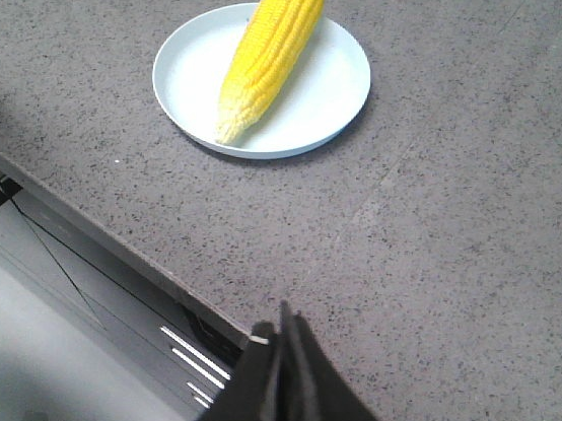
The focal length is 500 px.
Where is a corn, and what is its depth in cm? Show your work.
Pixel: (284, 19)
Edges: (237, 48), (288, 75)
Apparent span = √((288 − 237)² + (75 − 48)²) = 58 px
Physical span ≈ 4.6 cm
Depth = focal length × physical span / apparent span = 500 × 4.6 / 58 = 39.7 cm
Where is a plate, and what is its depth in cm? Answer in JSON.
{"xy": [325, 90], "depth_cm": 44.1}
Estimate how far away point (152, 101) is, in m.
0.43
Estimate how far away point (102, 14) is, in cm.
49.5
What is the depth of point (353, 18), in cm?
50.2
